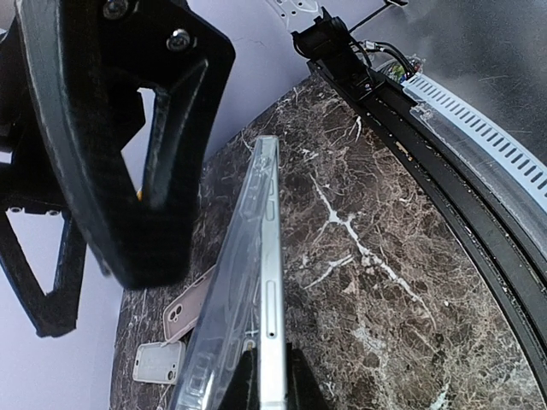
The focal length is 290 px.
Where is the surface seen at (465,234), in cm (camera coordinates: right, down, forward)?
(19.5, 2.8, 24.2)

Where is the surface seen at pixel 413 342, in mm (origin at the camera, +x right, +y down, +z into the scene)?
(133, 123, 224)

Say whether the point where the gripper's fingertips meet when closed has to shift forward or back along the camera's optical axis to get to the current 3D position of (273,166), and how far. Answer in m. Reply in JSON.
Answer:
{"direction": "forward", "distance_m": 0.044}

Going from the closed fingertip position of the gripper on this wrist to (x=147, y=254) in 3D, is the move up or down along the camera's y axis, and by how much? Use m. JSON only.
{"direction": "up", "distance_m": 0.044}

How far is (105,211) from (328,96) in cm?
55.7

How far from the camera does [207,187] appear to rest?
673mm

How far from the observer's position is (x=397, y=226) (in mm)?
302

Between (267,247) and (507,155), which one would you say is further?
(507,155)

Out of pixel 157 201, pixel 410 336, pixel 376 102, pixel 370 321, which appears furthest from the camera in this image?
pixel 376 102

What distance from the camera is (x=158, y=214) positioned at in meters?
0.061

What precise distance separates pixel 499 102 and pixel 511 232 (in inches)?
7.00

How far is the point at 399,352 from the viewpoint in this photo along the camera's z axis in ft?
0.746

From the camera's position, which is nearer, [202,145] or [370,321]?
[202,145]

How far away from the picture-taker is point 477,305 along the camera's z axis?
0.201m

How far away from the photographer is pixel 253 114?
77.3cm

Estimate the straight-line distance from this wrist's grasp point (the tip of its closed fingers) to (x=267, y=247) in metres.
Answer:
0.041

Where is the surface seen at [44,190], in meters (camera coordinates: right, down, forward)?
(-0.096, -0.007, 0.102)

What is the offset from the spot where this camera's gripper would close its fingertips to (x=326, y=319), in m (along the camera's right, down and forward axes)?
(0.062, 0.070, 0.207)

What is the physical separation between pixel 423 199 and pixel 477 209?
0.213ft

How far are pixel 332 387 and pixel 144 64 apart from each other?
11.79 inches

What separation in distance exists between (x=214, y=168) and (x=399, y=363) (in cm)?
58.8

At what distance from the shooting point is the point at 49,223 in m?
0.652

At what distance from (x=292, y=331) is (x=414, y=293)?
144 mm

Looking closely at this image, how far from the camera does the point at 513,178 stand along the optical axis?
0.739 feet

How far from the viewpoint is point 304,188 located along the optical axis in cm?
44.2

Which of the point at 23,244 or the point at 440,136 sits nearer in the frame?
the point at 440,136

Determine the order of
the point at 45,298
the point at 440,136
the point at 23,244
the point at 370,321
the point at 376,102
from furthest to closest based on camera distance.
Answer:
1. the point at 23,244
2. the point at 376,102
3. the point at 440,136
4. the point at 370,321
5. the point at 45,298
